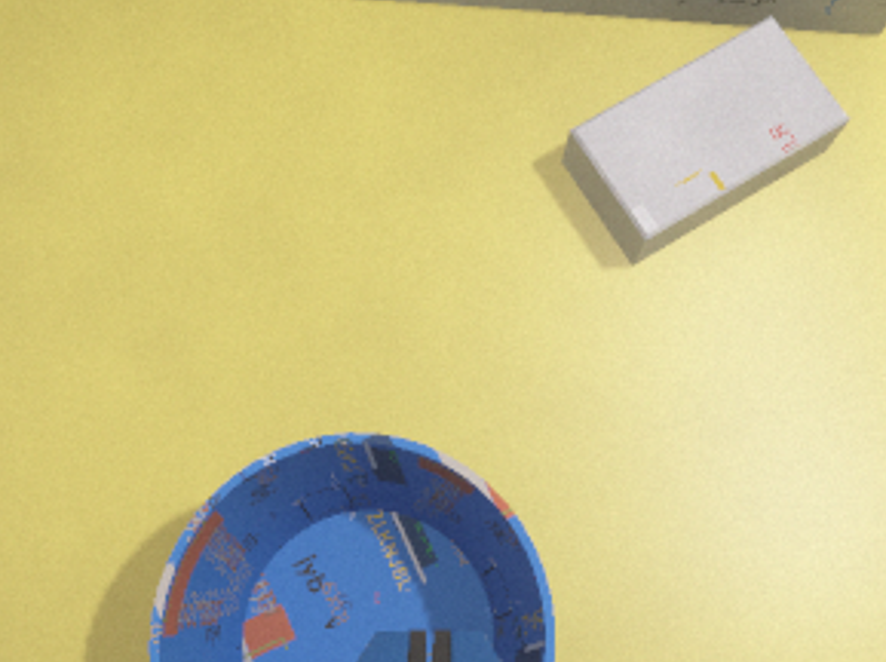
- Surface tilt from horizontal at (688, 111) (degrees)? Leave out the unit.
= 0
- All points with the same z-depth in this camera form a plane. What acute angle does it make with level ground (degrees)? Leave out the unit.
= 14
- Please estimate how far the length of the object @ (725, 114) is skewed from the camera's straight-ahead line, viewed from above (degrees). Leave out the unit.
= 58
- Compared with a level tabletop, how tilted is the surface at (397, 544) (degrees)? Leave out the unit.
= 0
